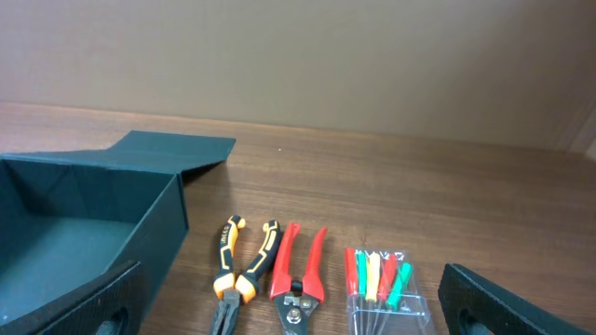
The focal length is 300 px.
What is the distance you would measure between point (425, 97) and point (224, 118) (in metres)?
0.404

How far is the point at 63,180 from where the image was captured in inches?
12.94

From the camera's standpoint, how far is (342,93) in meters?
0.589

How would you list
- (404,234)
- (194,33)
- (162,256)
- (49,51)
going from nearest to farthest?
(162,256), (404,234), (194,33), (49,51)

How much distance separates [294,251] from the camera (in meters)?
0.340

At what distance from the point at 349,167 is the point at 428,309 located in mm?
257

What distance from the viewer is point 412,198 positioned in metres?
0.442

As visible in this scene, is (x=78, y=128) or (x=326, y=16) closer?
(x=326, y=16)

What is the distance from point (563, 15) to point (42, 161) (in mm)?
768

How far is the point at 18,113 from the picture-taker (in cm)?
60.0

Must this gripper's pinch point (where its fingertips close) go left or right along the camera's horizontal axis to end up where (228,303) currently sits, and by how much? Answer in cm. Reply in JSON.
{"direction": "left", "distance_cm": 5.9}

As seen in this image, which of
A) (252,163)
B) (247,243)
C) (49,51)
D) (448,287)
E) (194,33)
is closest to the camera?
(448,287)

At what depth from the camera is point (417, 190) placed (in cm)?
46.0

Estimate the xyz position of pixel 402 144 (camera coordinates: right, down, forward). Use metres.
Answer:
(0.211, -0.043, 0.593)

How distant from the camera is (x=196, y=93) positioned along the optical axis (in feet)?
2.003

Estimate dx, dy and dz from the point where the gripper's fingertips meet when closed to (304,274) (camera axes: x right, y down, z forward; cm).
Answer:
(0.9, 7.8, 22.1)

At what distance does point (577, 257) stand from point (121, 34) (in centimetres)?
77.8

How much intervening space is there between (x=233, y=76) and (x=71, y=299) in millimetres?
562

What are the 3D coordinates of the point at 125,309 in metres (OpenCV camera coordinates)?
(-0.047, 0.040, 0.083)

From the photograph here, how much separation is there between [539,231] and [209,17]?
1.983ft

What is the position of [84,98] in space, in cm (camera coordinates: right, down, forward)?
(-44.7, -14.5, 63.4)

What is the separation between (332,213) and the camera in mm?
402

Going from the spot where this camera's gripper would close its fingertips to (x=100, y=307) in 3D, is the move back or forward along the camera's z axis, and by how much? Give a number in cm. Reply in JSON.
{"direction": "back", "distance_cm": 2.3}

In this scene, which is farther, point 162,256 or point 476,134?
point 476,134

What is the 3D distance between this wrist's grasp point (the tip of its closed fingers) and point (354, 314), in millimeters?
216

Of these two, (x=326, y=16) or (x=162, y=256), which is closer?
(x=162, y=256)

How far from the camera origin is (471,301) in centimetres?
7.9
